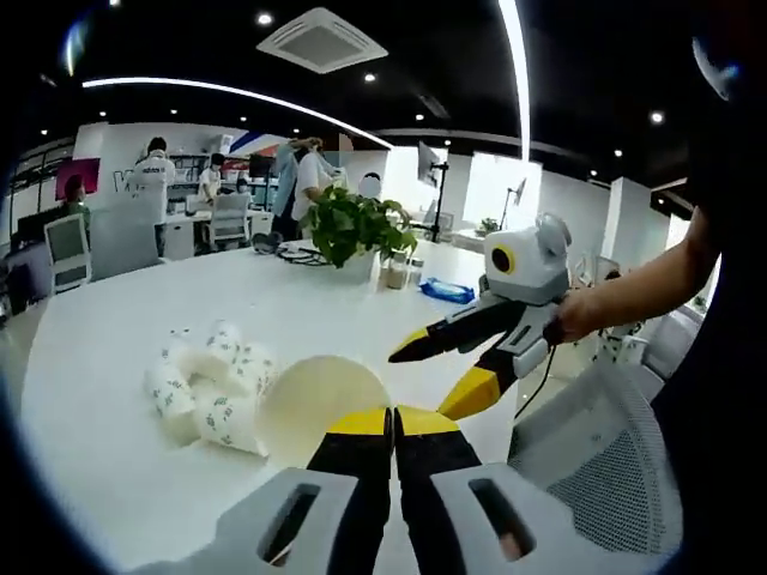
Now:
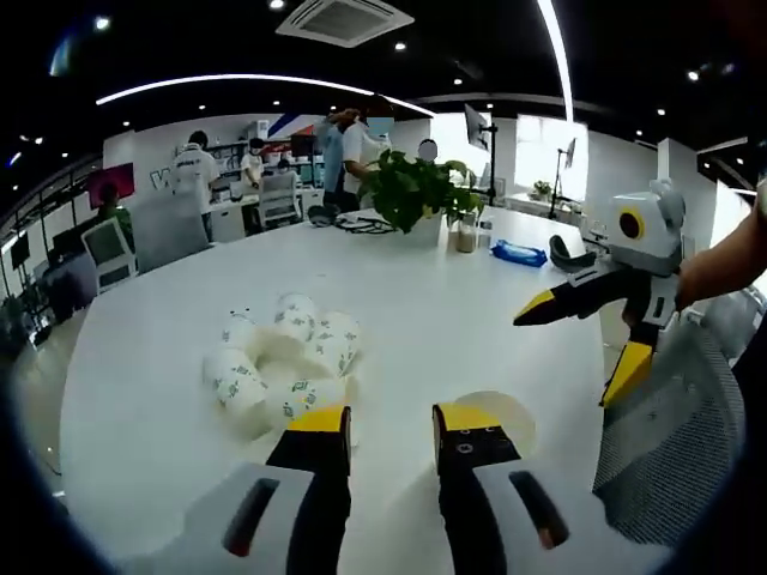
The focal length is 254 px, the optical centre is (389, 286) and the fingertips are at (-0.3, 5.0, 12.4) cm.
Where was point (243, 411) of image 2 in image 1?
[176, 419]
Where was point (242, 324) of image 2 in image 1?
[180, 343]
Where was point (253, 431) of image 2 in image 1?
[183, 438]
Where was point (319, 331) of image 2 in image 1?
[241, 356]
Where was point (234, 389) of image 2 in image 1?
[169, 400]
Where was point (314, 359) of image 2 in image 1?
[236, 380]
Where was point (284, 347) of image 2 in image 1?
[213, 368]
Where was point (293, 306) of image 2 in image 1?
[222, 332]
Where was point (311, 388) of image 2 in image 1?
[229, 403]
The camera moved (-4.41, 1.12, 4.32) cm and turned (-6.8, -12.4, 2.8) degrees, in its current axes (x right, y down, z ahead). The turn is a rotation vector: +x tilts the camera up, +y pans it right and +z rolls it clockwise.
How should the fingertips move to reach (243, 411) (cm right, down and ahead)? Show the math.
Same point in image 1: (176, 419)
Lens distortion: too large to triangulate
Estimated depth ≈ 19.3 cm
Right of the camera ≈ -14.1 cm
Down from the camera ≈ 12.0 cm
Offset = (right, down, depth) - fingertips = (-14.1, 12.0, 19.3) - (-0.3, 5.0, 12.4) = (-13.8, 7.0, 6.9) cm
Between the fingers? no
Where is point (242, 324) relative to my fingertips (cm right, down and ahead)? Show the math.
Same point in image 1: (180, 343)
Lens distortion: too large to triangulate
Estimated depth ≈ 29.2 cm
Right of the camera ≈ -19.4 cm
Down from the camera ≈ 4.9 cm
Offset = (right, down, depth) - fingertips = (-19.4, 4.9, 29.2) - (-0.3, 5.0, 12.4) = (-19.1, -0.1, 16.8) cm
Between the fingers? no
